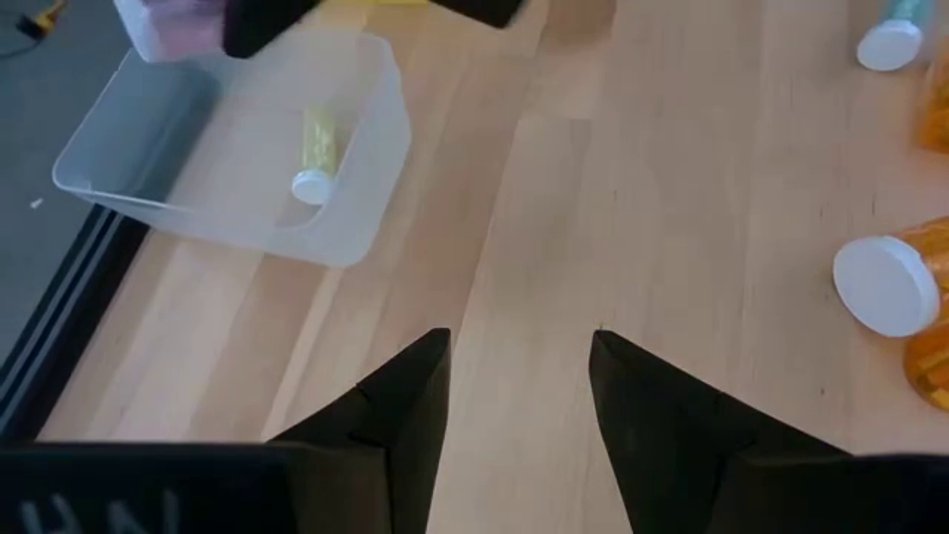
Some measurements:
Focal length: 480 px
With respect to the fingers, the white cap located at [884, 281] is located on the right.
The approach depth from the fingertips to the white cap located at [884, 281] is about 0.097 meters.
